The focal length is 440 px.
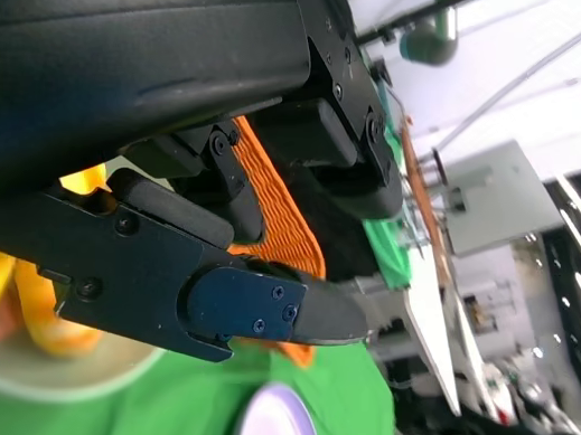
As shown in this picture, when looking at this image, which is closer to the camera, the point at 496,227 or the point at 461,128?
the point at 496,227

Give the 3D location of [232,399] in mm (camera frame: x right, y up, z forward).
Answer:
(-61, -193, 472)

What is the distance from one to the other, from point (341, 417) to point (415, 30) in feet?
3.901

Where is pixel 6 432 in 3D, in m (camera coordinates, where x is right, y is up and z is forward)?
(-0.174, -0.132, 0.282)

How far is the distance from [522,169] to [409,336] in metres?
0.659

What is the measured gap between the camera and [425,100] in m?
1.789

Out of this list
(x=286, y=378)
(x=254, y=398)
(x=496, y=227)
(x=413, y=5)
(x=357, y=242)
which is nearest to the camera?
(x=254, y=398)

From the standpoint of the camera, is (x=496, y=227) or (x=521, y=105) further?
(x=521, y=105)

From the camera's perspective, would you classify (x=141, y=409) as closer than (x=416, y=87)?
Yes

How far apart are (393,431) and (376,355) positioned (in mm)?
501

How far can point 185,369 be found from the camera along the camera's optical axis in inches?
16.87

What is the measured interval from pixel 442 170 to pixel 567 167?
1.028 meters

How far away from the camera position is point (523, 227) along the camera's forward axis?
1.231 m

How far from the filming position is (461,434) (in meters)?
1.795

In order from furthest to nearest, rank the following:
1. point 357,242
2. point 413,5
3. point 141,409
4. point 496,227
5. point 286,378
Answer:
1. point 413,5
2. point 496,227
3. point 357,242
4. point 286,378
5. point 141,409

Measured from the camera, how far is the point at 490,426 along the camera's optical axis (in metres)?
1.702

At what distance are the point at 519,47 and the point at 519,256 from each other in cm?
346.7

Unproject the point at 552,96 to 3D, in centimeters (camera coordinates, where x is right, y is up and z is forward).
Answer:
(105.3, 48.6, 167.1)

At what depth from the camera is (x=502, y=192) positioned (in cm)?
135.3

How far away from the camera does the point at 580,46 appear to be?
1557mm

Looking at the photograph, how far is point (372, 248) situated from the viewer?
1.059 m

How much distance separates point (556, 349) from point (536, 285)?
0.730 m

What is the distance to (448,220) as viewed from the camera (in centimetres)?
140.7
